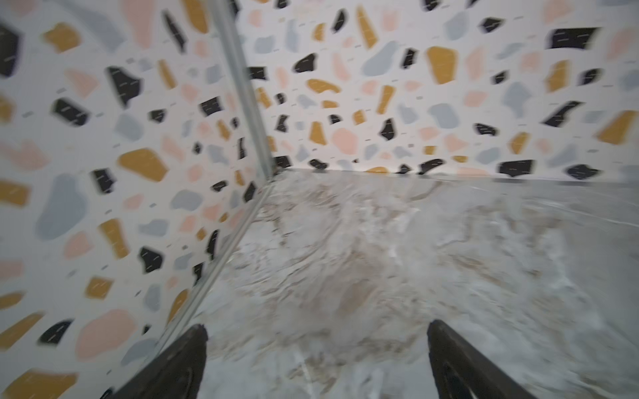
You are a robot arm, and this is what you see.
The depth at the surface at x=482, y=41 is 0.337 metres.
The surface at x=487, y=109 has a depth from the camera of 0.389 metres.
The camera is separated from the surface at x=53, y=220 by 0.236 metres.
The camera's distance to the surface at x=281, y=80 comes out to 0.450 metres.
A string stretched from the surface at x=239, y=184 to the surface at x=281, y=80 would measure 0.224 metres.
